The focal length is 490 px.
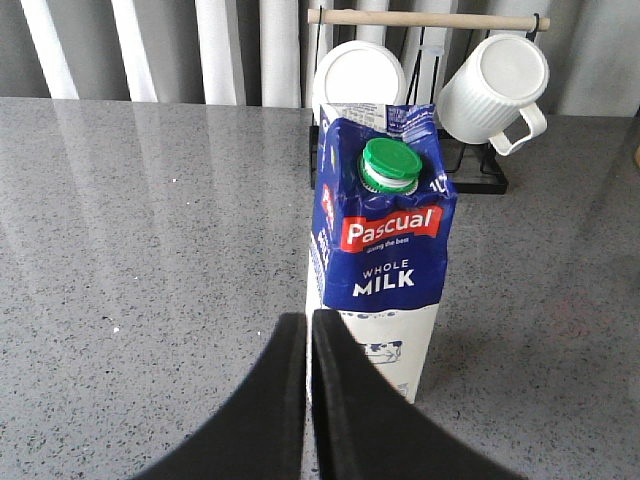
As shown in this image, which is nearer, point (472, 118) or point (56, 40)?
point (472, 118)

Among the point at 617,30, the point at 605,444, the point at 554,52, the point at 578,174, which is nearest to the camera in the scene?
the point at 605,444

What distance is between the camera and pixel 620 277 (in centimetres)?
46.7

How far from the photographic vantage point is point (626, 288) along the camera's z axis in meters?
0.456

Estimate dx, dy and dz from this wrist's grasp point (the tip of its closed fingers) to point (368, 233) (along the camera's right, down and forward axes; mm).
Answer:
(24, -26, 127)

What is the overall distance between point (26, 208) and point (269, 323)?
0.977 ft

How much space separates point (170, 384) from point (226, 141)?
35.3cm

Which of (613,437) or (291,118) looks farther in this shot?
(291,118)

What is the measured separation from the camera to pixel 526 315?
425 mm

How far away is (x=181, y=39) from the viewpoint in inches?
27.17

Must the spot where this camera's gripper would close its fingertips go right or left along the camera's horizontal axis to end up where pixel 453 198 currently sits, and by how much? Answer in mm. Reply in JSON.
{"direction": "right", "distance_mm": 65}

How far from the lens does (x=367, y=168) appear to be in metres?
0.244

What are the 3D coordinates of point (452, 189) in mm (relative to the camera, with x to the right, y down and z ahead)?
(64, -15, 239)

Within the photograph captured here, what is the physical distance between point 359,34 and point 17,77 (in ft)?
1.651

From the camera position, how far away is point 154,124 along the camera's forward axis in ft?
2.165

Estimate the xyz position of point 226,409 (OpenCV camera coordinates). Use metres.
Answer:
(-0.014, 0.028, 0.074)

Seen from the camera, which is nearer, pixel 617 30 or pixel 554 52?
pixel 617 30

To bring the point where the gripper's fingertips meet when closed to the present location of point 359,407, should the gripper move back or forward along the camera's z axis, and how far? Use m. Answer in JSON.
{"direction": "back", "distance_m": 0.043}

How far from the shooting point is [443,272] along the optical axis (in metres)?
0.269

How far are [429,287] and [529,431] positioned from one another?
0.153 metres

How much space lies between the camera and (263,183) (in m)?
0.565

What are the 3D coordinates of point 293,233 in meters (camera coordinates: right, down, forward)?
(-0.027, 0.014, 0.496)

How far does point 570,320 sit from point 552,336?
0.028m

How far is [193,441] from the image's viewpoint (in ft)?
0.214

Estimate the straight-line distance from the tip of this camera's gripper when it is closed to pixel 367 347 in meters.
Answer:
0.186

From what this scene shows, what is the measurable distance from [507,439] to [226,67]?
56.9cm

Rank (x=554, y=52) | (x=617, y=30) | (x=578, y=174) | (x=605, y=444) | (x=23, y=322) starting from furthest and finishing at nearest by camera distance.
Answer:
(x=554, y=52) → (x=617, y=30) → (x=578, y=174) → (x=23, y=322) → (x=605, y=444)
